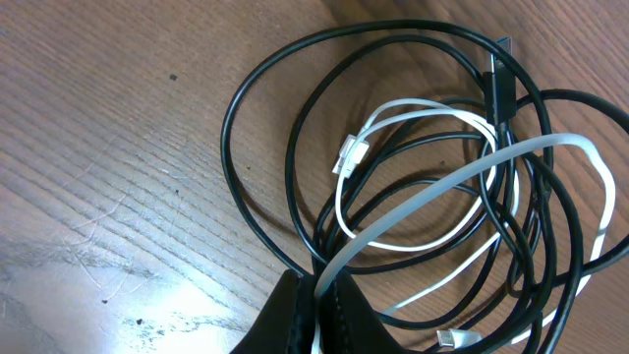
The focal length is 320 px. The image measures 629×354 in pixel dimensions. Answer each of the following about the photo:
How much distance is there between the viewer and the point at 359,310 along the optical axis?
0.221 feet

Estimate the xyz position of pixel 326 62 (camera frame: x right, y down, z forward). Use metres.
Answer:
(0.006, -0.069, 0.192)

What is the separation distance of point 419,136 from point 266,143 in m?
0.10

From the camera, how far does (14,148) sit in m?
0.16

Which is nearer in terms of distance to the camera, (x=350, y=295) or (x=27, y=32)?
(x=350, y=295)

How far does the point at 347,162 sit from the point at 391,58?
7.2cm

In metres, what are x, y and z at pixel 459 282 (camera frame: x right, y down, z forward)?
(0.103, 0.076, 0.229)

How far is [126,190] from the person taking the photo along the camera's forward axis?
17.6 centimetres

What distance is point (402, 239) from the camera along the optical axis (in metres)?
0.22

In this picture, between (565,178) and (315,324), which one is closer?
(315,324)

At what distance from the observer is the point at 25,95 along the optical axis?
0.528 ft

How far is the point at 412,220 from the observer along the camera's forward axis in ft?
0.71

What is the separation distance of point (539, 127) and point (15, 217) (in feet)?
1.09

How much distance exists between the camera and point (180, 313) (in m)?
0.19

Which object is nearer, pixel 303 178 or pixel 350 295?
pixel 350 295

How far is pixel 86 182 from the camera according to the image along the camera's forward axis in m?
0.17

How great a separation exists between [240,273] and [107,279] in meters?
0.07

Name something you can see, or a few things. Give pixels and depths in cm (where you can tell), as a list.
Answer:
- white cord (472, 168)
- small plug (351, 152): 19.5 cm
